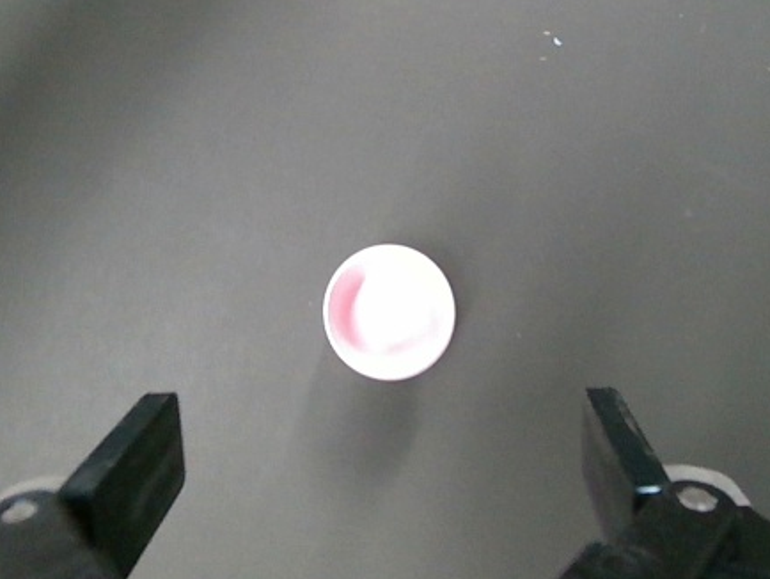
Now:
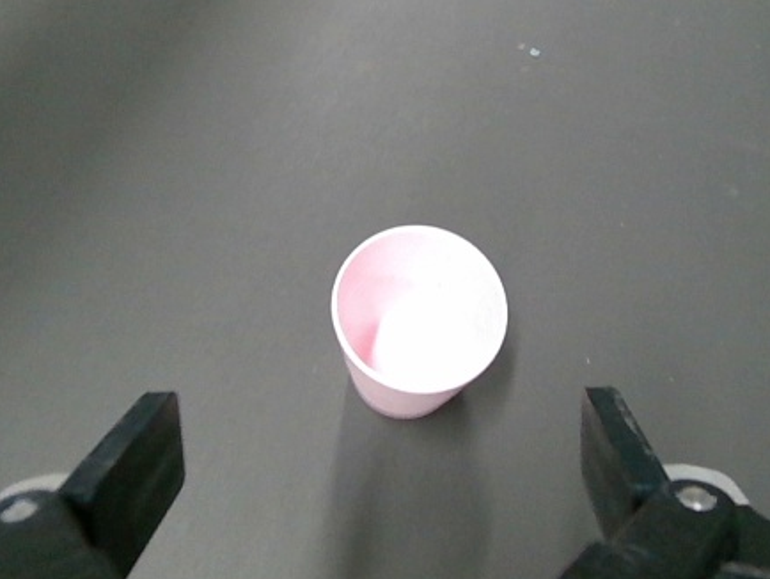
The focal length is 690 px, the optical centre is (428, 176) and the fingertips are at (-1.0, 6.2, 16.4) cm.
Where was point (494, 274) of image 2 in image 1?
[450, 290]
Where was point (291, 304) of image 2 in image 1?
[289, 286]
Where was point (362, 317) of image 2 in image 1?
[347, 319]
